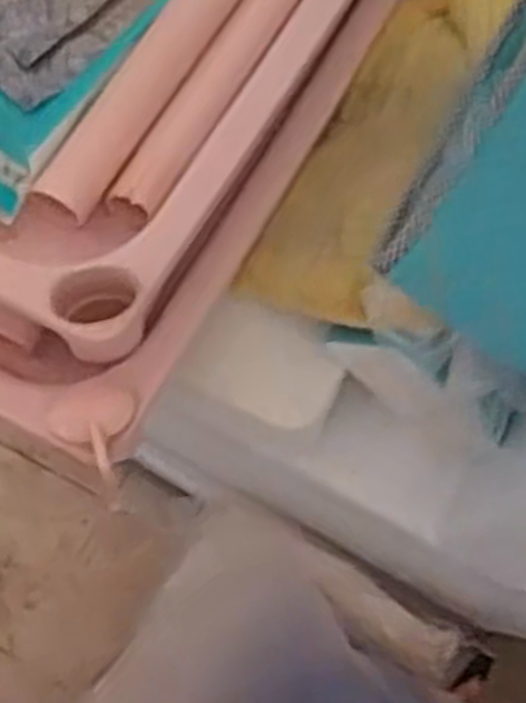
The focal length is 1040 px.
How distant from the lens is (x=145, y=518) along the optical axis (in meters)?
0.89

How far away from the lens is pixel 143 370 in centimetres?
44.9

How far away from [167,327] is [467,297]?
149mm

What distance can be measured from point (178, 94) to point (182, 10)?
0.141 ft

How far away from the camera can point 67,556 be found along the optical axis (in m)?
0.88

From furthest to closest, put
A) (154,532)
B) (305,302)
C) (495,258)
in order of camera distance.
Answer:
(154,532), (305,302), (495,258)

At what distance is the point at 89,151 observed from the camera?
0.43 m

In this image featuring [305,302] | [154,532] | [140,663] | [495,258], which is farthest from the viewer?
[154,532]

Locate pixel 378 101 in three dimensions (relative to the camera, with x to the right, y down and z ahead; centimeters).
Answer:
(5.4, -11.7, 49.1)

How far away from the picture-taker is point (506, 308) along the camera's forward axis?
0.36 meters

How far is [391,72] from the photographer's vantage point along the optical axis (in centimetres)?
49.1

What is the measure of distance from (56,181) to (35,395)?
91 millimetres

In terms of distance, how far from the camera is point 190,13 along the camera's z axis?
0.46 metres

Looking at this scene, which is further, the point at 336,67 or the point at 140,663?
the point at 140,663

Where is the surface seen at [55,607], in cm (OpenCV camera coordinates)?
(-17.3, 21.2, 86.4)

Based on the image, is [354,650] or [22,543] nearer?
[354,650]

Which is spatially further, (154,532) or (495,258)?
(154,532)

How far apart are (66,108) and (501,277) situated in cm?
20.6

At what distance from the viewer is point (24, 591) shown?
87.4 cm

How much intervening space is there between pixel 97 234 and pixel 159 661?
337 mm

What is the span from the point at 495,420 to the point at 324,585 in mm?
274

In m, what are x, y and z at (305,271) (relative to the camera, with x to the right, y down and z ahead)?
(0.019, -0.035, 0.458)

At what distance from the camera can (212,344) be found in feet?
1.60
